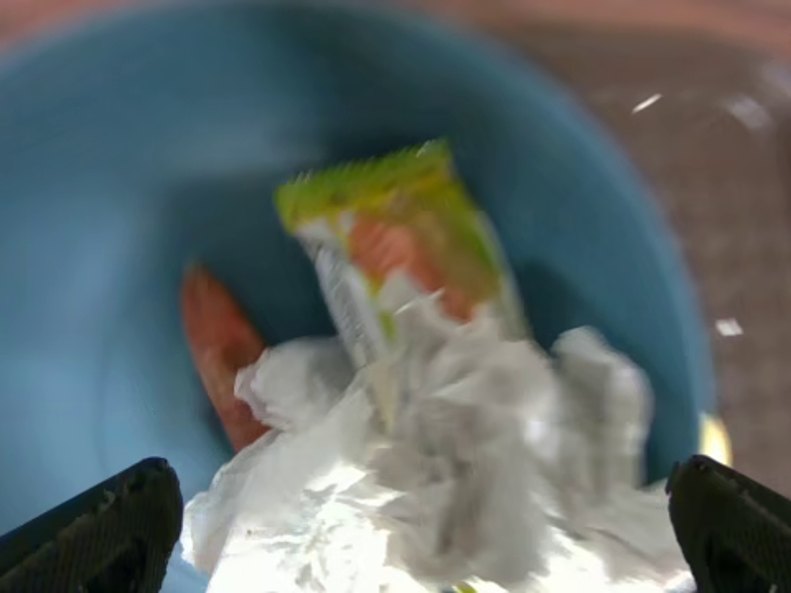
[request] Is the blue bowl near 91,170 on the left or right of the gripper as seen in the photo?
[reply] I'd say left.
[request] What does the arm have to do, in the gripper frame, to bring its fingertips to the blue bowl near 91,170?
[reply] Shift 0.085 m left, 0.041 m up and 0.067 m forward.
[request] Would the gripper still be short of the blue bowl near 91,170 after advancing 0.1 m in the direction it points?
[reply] Nope
